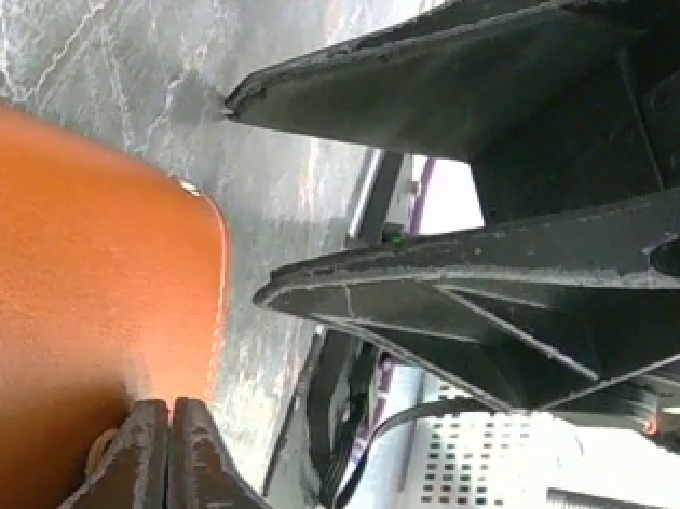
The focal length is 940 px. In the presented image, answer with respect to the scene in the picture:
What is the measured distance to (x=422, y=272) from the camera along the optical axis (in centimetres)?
19.4

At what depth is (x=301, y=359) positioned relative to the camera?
33.8cm

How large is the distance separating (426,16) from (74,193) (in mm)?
119

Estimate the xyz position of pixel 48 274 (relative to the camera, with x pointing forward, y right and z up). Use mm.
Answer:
(109, -35, -2)

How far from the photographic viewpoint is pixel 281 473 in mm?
334

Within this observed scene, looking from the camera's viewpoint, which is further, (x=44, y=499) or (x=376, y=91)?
(x=376, y=91)

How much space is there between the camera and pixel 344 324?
212 millimetres

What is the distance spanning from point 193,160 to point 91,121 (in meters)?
0.052

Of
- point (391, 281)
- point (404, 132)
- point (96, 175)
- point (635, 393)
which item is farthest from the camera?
point (635, 393)

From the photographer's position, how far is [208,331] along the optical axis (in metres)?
0.165

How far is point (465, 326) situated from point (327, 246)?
146mm

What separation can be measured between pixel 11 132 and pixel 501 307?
0.427ft

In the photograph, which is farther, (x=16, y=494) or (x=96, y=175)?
(x=96, y=175)

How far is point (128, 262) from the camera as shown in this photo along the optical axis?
0.131 metres

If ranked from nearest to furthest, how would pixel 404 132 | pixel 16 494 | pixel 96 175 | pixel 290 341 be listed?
pixel 16 494
pixel 96 175
pixel 404 132
pixel 290 341

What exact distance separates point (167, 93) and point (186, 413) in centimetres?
7.7

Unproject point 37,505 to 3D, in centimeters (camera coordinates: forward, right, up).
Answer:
(10.9, -3.7, -3.1)

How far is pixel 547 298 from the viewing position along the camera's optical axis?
0.213m

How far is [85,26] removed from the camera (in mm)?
146

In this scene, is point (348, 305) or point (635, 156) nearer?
point (348, 305)

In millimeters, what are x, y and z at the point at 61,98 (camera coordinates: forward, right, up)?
(140, -43, 24)

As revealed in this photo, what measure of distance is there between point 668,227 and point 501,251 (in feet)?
0.099

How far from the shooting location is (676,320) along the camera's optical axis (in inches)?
8.30
